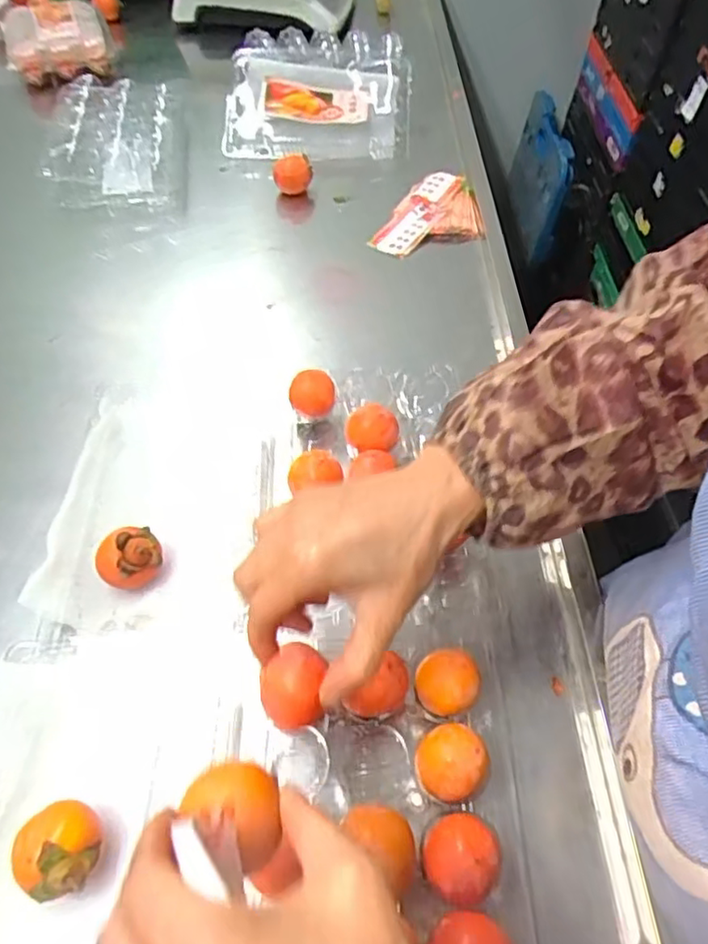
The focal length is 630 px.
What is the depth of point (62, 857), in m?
0.315
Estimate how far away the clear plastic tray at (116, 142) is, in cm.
75.8
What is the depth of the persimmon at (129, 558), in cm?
43.2
